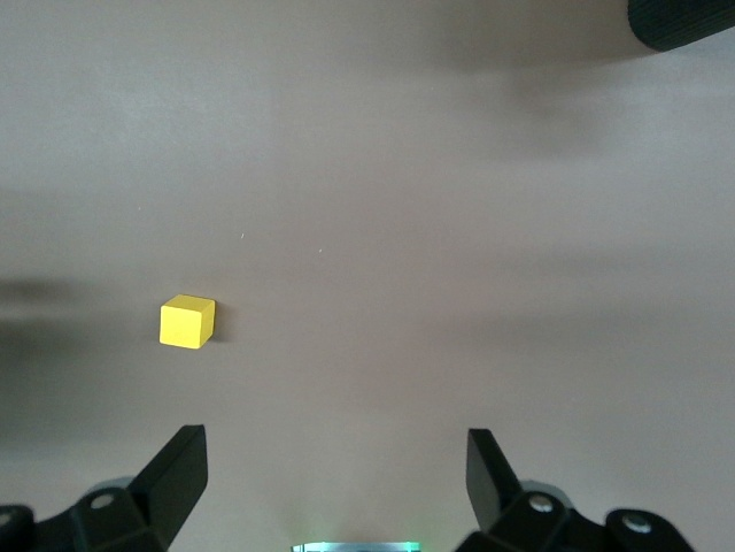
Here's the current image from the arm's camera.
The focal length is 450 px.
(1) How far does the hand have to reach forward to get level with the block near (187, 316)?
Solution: 36.6cm from the fingertips.
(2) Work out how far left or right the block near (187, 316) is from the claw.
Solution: About 20.4cm to the left, I think.
